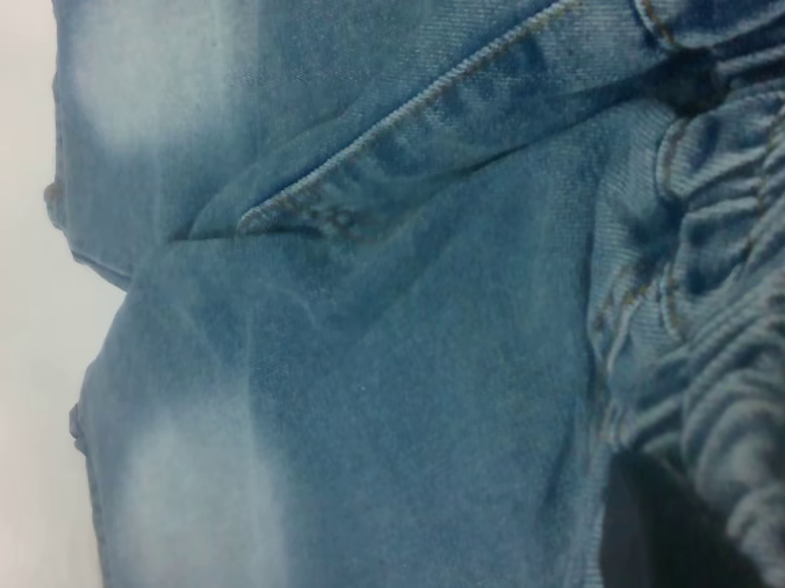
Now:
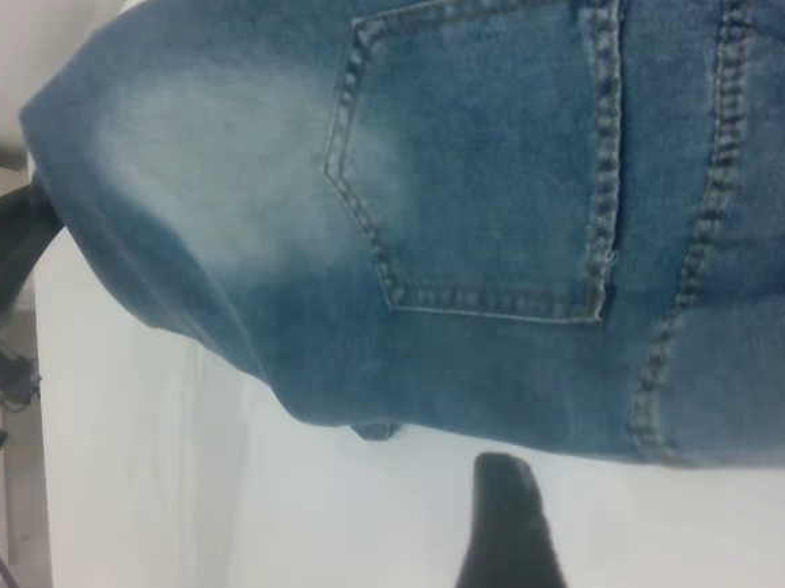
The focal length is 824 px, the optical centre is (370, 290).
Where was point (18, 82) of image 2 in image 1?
out of view
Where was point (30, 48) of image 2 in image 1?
out of view
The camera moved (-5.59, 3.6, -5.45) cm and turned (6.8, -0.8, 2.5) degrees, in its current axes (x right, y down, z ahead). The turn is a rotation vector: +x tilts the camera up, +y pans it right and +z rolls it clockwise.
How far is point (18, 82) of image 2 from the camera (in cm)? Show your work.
Same point in image 1: out of view, so can't triangulate
Depth ≈ 90.2 cm
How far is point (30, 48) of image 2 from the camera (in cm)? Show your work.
Same point in image 1: out of view, so can't triangulate
Depth ≈ 83.6 cm
